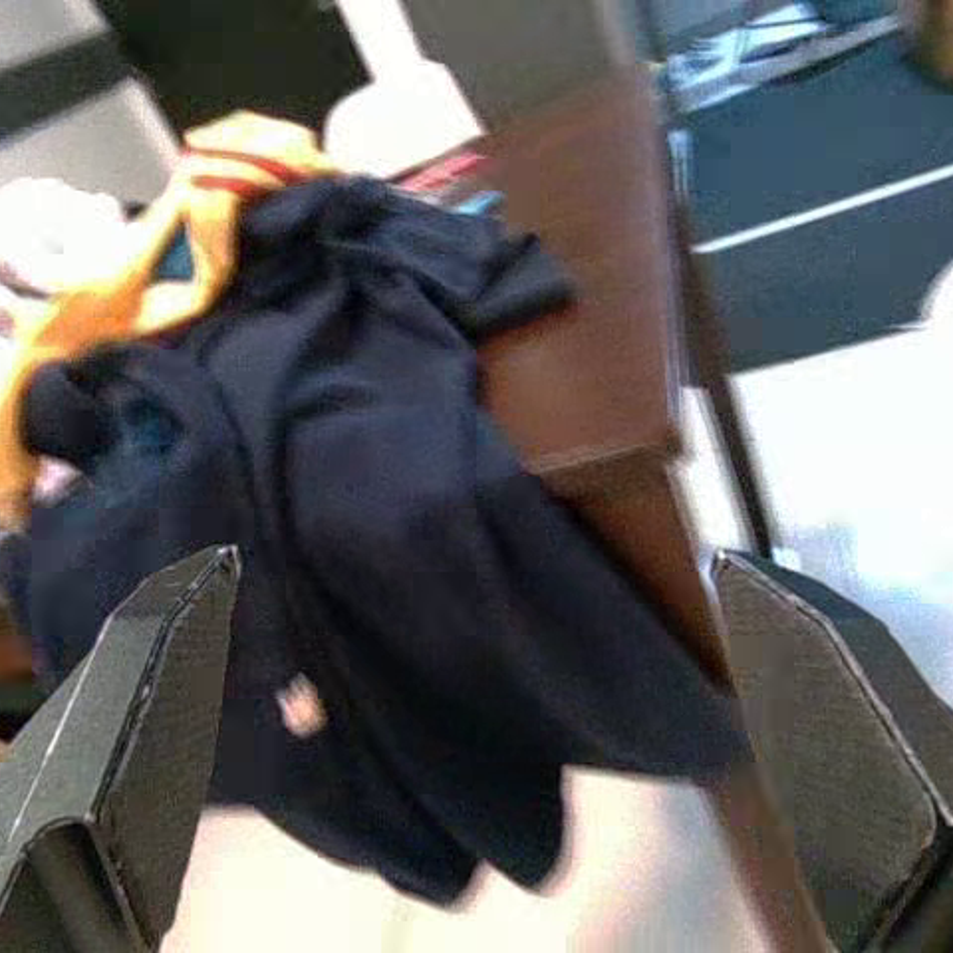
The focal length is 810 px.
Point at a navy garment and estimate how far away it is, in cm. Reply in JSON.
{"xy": [477, 650], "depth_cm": 30.4}
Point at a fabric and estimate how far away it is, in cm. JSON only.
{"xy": [243, 157], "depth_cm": 44.8}
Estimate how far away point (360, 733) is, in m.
0.336
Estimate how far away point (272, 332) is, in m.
0.378
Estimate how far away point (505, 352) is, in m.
0.385
